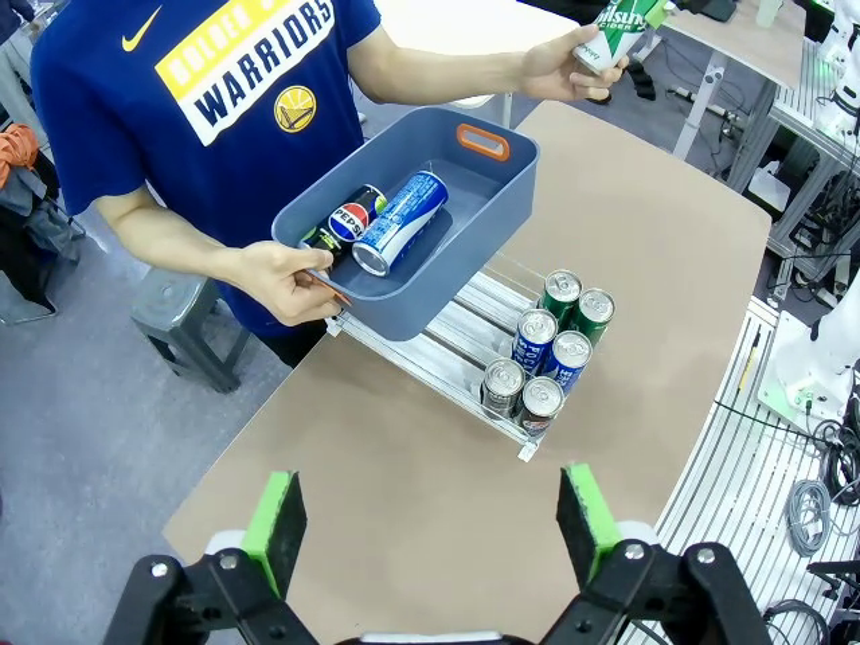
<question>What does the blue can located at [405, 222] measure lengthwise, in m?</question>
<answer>0.139 m</answer>
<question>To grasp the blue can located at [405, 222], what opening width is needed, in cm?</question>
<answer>4.4 cm</answer>
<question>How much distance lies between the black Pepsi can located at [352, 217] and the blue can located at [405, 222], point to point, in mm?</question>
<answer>62 mm</answer>
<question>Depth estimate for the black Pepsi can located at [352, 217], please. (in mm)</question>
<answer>539 mm</answer>
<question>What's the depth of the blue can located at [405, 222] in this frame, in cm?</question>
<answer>53.0 cm</answer>
